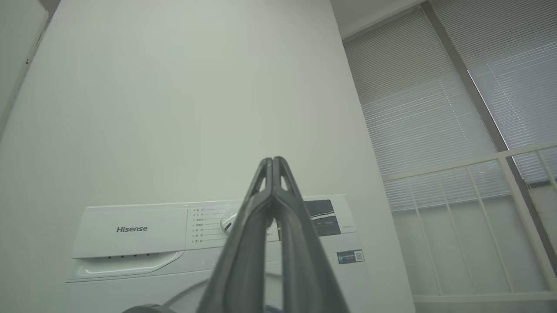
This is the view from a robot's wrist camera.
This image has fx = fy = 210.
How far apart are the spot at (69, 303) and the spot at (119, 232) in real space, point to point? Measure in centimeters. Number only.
13
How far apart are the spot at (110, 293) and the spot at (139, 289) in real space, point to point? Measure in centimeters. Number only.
5
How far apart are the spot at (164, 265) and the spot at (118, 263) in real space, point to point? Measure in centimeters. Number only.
8
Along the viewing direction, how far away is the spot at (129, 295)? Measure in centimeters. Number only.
37
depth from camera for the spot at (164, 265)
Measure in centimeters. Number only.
40
